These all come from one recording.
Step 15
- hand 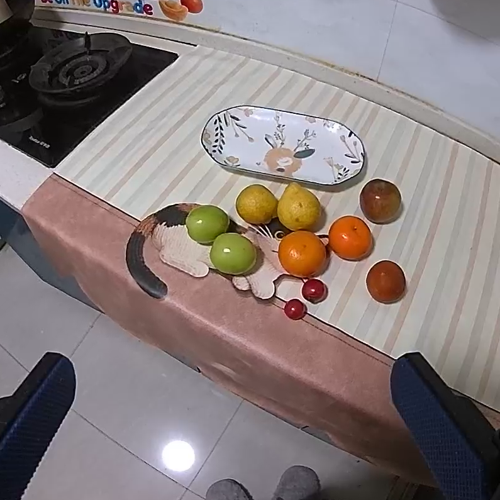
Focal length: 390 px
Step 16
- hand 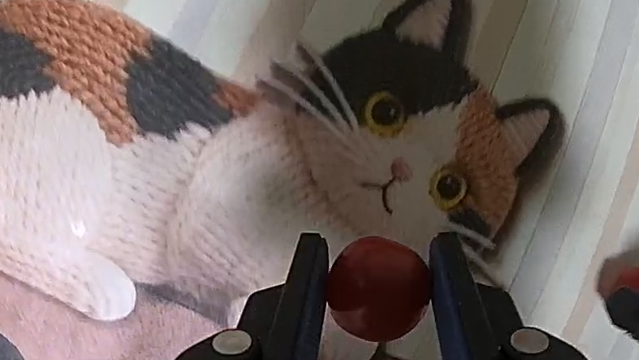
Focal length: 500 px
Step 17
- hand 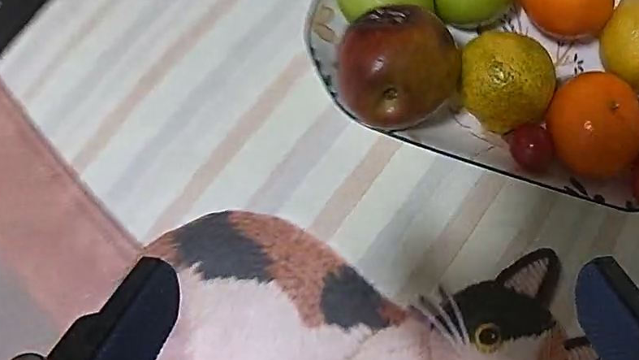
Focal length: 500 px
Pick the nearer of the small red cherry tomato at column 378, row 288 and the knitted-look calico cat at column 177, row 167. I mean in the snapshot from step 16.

The small red cherry tomato

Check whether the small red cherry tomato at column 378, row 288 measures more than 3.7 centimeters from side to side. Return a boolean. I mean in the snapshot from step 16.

False

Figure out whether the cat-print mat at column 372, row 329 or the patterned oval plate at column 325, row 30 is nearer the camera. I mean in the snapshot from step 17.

The cat-print mat

